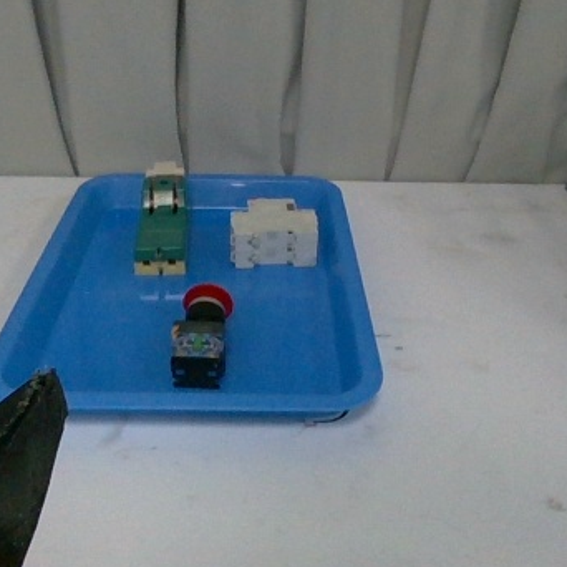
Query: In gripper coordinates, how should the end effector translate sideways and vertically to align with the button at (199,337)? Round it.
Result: left by 5cm / down by 22cm
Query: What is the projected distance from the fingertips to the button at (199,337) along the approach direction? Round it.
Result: 29cm
